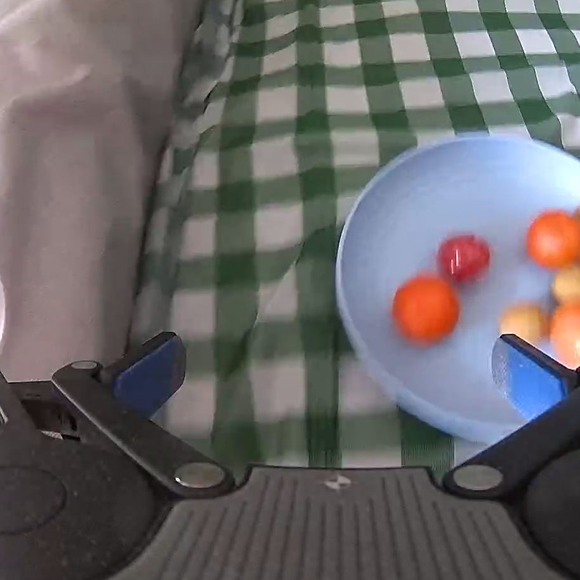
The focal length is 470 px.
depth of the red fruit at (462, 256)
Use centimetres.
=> Around 26.4 cm.
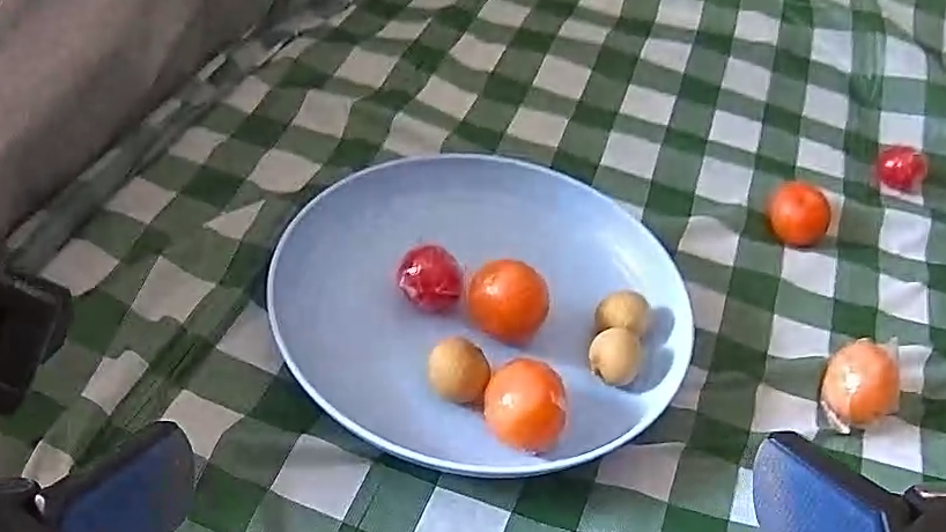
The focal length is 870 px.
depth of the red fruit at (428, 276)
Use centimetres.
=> Around 40.0 cm.
